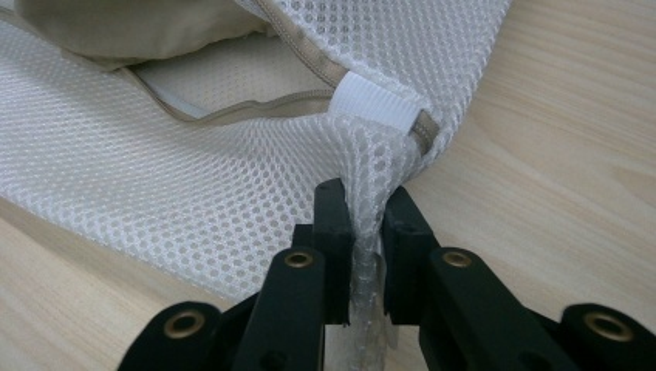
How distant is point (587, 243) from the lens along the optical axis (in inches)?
5.54

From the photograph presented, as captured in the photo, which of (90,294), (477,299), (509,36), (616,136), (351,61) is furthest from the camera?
(509,36)

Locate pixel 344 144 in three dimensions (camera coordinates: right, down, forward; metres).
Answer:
(0.005, -0.011, 0.095)

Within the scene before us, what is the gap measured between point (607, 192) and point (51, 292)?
243mm

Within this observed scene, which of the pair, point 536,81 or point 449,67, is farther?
point 536,81

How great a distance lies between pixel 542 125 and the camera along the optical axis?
164mm

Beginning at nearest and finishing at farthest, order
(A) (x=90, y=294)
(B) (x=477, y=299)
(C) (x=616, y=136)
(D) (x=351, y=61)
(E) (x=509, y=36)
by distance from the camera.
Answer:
(B) (x=477, y=299), (D) (x=351, y=61), (A) (x=90, y=294), (C) (x=616, y=136), (E) (x=509, y=36)

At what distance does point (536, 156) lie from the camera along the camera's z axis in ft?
0.52

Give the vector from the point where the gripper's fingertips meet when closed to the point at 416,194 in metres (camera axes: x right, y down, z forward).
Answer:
(0.031, -0.003, 0.039)

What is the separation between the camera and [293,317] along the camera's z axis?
0.177 ft

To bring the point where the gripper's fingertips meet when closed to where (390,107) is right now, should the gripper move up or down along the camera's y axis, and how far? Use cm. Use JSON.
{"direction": "up", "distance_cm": 3.0}

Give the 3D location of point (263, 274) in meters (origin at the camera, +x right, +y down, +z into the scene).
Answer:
(-0.020, 0.028, 0.106)

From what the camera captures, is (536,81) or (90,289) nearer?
(90,289)

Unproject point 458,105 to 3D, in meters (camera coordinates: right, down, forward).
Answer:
(0.045, -0.027, 0.116)

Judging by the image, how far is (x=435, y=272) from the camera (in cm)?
6.6

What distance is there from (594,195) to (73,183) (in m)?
0.22

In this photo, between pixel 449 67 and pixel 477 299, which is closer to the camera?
pixel 477 299

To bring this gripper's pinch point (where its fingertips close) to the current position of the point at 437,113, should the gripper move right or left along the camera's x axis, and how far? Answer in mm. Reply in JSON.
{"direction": "right", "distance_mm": 26}

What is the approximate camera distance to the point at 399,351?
10.7cm

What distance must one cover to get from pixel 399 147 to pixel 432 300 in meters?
0.04

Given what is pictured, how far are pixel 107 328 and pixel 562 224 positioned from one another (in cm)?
19.2

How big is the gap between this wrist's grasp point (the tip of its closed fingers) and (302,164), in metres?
0.02

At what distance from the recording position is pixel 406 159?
0.299 ft

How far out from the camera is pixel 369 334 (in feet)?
0.29

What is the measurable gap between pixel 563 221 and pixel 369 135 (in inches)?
4.34

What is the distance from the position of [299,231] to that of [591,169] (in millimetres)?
147

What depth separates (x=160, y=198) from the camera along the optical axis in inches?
5.18
